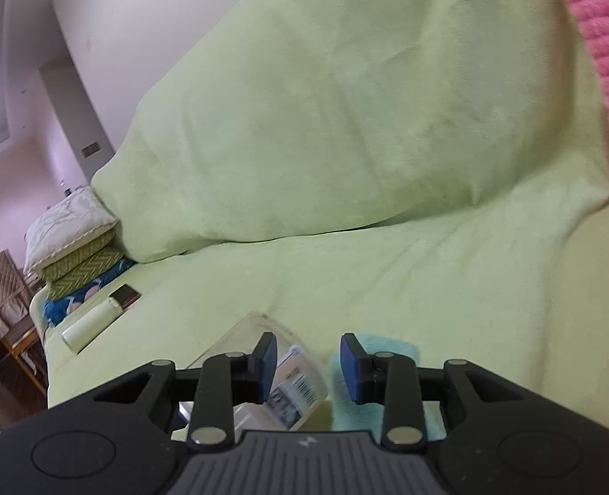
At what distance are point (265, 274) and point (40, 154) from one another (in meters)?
4.051

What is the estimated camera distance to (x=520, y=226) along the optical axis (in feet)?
0.993

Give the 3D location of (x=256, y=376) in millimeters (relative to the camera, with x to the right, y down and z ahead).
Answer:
(-14, 37, 92)

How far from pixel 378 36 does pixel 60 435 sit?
412 millimetres

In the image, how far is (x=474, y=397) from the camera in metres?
0.064

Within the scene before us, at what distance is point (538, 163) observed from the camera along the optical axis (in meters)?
0.305

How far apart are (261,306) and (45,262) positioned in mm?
1124

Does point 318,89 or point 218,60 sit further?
point 218,60

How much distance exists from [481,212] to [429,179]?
7.5 cm

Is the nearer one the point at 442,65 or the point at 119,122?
the point at 442,65

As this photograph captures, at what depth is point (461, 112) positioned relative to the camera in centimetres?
30.8

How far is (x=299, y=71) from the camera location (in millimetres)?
405

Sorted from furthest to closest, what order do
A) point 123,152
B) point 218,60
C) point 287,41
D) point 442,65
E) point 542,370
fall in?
point 123,152 → point 218,60 → point 287,41 → point 442,65 → point 542,370

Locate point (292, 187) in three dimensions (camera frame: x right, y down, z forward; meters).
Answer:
(-0.019, -0.096, 0.529)

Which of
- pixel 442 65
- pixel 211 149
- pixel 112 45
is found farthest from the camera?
pixel 112 45

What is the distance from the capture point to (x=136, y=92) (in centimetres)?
125.7

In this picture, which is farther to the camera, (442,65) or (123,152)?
(123,152)

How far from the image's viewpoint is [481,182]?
1.166ft

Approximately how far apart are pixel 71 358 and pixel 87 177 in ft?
7.745

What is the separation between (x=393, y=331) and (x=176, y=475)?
25.1 cm

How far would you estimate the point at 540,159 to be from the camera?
301 millimetres

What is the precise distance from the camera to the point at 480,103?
291 millimetres

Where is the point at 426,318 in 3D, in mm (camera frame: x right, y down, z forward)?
(105, 60, 270)
